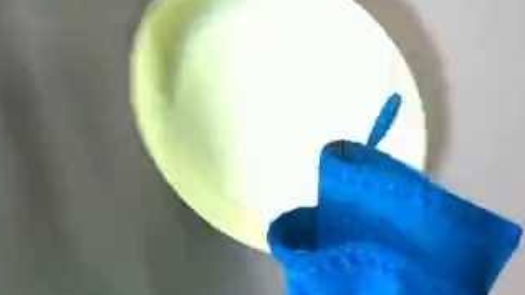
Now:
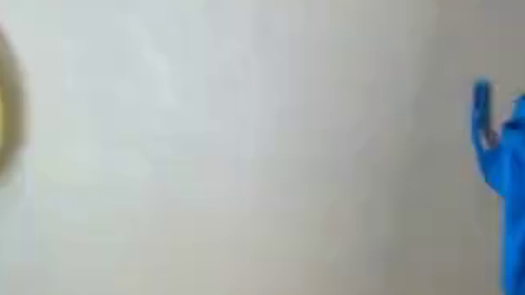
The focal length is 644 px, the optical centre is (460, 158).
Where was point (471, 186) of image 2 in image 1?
out of view
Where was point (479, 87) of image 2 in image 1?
out of view
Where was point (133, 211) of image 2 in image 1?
out of view
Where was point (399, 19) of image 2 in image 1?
out of view
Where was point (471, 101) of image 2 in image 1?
out of view
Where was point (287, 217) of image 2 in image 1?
out of view
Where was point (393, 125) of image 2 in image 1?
out of view
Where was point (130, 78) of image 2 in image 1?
out of view
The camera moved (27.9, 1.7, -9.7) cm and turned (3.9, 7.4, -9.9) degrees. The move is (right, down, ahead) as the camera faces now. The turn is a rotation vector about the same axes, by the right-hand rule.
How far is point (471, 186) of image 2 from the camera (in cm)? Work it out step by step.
Match in image 1: out of view, so can't triangulate
Depth ≈ 42.9 cm
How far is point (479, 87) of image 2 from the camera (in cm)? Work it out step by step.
Match in image 1: out of view, so can't triangulate
Depth ≈ 40.7 cm
